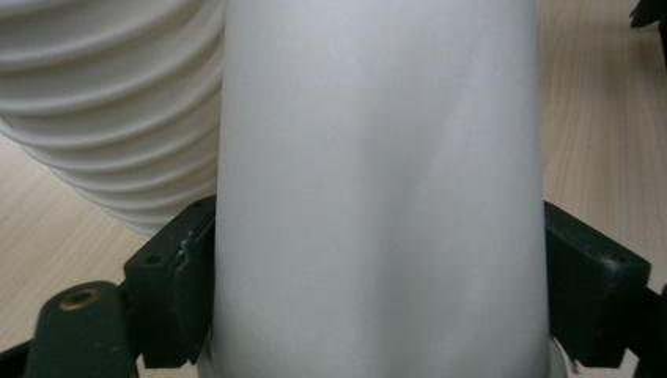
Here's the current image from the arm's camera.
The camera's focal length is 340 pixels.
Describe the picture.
A smooth, pale object sits between two dark gripper fingers above a light wood-grain surface, with a ribbed white object beside it.
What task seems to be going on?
The gripper seems to be grasping a smooth, pale object.
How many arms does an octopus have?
An octopus has eight arms.
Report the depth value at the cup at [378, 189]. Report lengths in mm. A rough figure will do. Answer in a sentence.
Seen from the camera, the cup at [378, 189] lies at a depth of 56 mm.
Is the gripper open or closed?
Its fingers are apart, with a pale object between them.
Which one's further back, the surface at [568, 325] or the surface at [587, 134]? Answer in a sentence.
Seen from the camera, of the surface at [568, 325] and the surface at [587, 134] the further one is the surface at [587, 134].
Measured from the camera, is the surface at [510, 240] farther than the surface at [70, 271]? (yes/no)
no
